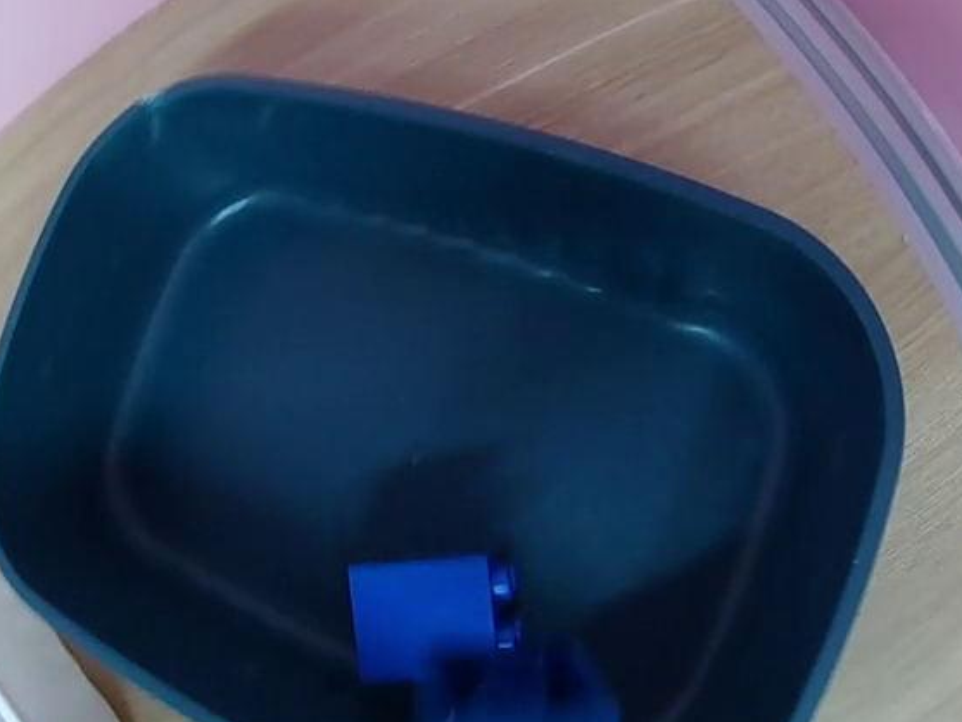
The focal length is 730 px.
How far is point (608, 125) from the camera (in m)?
0.230
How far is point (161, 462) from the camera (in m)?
0.237
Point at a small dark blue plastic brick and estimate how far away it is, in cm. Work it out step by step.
Location: (424, 614)
Opposite edges: (354, 625), (514, 613)
Apparent size = √((514 - 354)² + (625 - 613)²) = 160 px
True size ≈ 4.4 cm
Distance from the camera = focal length · true size / apparent size = 730 · 4.4 / 160 = 20.1 cm
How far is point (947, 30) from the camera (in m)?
0.212
